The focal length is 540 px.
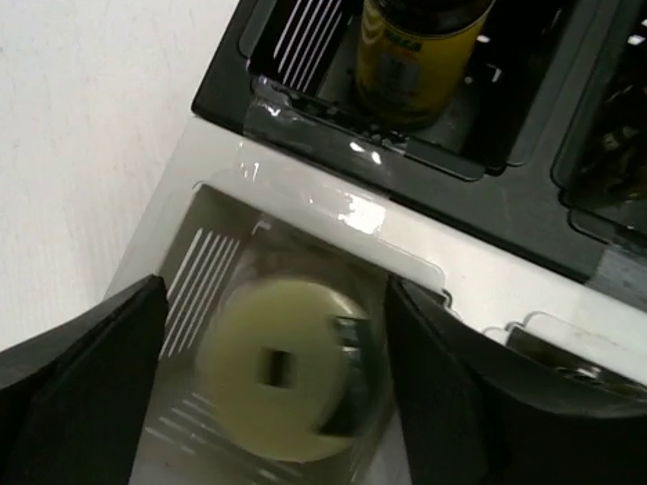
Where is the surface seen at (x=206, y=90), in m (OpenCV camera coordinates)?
(-0.033, -0.043, 0.150)

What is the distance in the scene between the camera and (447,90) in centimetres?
20.5

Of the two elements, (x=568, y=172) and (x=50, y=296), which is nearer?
(x=568, y=172)

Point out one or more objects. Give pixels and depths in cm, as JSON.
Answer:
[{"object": "white box", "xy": [311, 212], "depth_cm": 14.7}, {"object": "black box", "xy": [408, 167], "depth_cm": 14.6}, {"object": "yellow bottle", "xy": [429, 2], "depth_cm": 14.1}, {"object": "cream-white jar", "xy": [277, 368], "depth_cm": 14.0}]

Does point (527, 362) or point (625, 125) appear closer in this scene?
point (527, 362)

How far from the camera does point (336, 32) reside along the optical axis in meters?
0.23

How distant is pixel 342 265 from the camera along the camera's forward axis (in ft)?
0.51

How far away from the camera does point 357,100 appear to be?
0.802 ft

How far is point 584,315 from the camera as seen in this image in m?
0.14

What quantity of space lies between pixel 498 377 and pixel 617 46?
11.0 cm

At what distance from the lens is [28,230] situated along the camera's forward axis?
281 millimetres

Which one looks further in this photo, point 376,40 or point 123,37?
point 123,37

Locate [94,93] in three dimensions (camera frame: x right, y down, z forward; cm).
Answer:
(-12.4, -8.1, 28.5)

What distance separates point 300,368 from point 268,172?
53 millimetres

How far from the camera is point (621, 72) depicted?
6.06 inches

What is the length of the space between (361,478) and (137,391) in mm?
63

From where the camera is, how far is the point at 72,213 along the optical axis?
28.1cm
